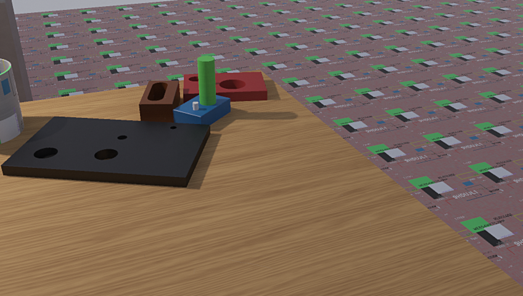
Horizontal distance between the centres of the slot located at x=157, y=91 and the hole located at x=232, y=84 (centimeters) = 11.6
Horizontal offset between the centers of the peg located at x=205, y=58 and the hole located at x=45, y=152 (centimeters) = 21.6
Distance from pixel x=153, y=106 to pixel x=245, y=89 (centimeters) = 14.5
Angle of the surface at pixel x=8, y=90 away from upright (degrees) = 0
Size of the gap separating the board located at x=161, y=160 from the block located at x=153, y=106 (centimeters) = 1.7
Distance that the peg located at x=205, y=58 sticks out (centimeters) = 6.1
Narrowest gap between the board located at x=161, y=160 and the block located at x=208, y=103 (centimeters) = 0.6
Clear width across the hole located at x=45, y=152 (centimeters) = 2.6
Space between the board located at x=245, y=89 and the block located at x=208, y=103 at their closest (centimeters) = 0.9
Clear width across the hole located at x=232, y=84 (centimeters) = 3.9
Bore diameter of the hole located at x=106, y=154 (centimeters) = 2.6
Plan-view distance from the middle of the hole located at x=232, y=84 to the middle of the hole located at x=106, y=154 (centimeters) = 25.0
